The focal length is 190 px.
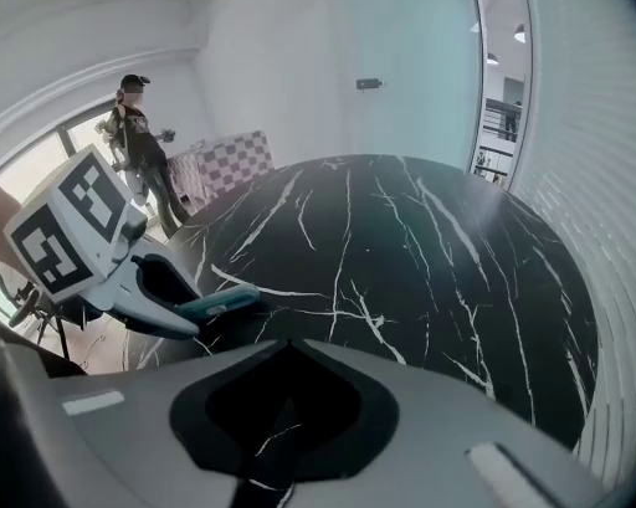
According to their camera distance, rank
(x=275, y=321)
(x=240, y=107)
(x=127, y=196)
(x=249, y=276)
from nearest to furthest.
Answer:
(x=127, y=196) < (x=275, y=321) < (x=249, y=276) < (x=240, y=107)

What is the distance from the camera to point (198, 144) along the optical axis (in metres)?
1.37

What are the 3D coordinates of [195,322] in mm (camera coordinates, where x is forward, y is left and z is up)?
(177, 135, -79)

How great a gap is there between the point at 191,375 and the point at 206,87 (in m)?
3.24

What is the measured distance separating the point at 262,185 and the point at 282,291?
37.1 centimetres

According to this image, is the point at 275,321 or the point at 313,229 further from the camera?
the point at 313,229

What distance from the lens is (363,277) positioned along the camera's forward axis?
0.22 m

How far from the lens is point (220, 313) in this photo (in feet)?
0.60

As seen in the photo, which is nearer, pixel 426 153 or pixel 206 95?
pixel 426 153

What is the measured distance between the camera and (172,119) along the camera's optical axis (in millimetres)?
1766

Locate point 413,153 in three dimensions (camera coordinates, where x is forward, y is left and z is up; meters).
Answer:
(1.362, -0.795, 0.812)

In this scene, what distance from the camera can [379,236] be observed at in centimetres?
27.1

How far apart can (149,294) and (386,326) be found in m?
0.22

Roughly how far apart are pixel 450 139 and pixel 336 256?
1.59m

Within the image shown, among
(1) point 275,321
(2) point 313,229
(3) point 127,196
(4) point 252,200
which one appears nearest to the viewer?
(3) point 127,196

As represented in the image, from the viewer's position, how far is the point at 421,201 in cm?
32.7

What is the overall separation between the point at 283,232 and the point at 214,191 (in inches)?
47.97

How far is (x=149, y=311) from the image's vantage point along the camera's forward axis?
0.389ft

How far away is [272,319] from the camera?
191 millimetres

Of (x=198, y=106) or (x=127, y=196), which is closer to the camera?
(x=127, y=196)

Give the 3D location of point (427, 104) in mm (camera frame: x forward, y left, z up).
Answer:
(1065, -837, 1072)

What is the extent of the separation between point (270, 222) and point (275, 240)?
5.7cm

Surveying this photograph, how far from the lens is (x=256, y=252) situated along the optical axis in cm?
27.6
